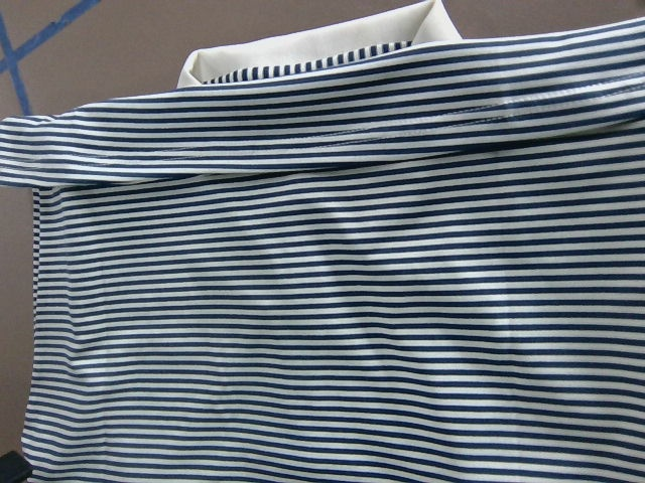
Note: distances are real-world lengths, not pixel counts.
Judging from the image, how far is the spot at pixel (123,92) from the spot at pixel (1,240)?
15.9 centimeters
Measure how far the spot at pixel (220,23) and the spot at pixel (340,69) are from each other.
9.2 centimeters
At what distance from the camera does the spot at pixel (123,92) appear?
33.2 centimeters
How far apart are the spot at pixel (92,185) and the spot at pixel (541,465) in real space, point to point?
34.3 centimeters
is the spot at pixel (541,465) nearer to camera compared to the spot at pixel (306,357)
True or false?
true
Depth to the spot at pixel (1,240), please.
36.8 centimeters
